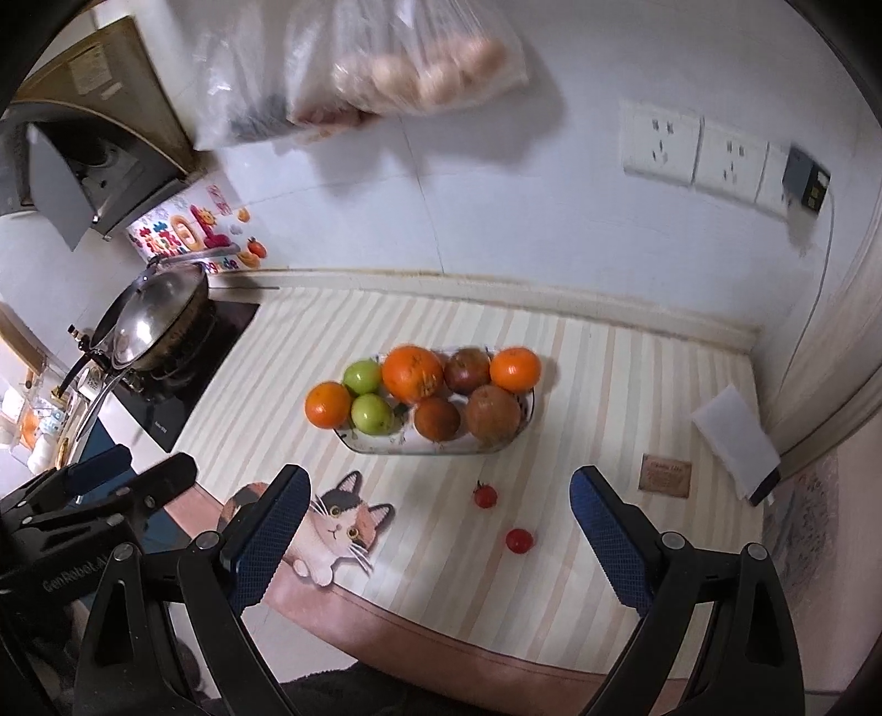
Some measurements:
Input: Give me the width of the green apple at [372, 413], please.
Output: 5.5 centimeters
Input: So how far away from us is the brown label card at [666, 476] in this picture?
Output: 34.6 centimeters
